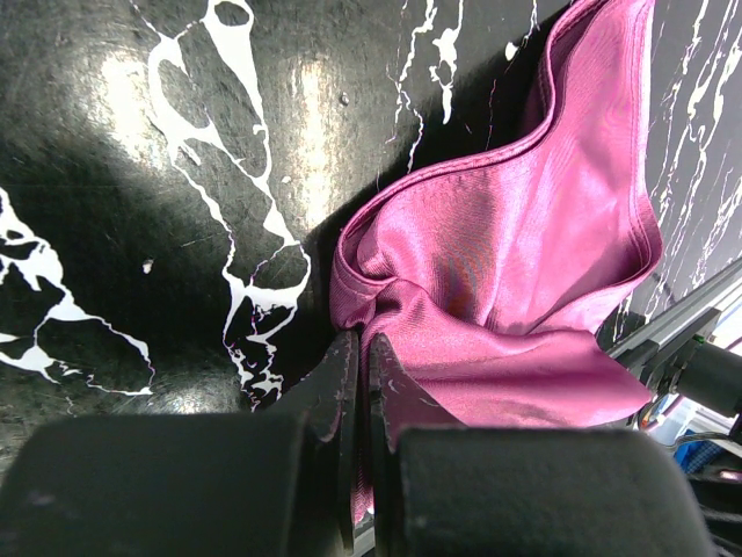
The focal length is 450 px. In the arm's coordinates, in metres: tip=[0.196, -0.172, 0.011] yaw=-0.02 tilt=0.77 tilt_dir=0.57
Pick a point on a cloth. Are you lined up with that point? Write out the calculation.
Cloth: pixel (490, 263)
Spot straight below the gripper: (354, 332)
Gap right in the image ≈ 0.058 m
Gap up in the image ≈ 0.014 m
Image right, in the arm's axes = (cos(yaw), sin(yaw)) = (cos(-0.02), sin(-0.02)) = (1.000, -0.020)
Image up, in the arm's axes = (-sin(yaw), cos(yaw)) = (0.020, 1.000)
Move = gap right × image right + gap up × image up = 0.058 × (1.000, -0.020) + 0.014 × (0.020, 1.000) = (0.058, 0.013) m
Target = tip + move = (0.196, -0.172) + (0.058, 0.013) = (0.254, -0.159) m
Distance to move = √(0.058² + 0.013²) = 0.059 m
Lined up (within 0.02 m)? 0.059 ≥ 0.02, so no
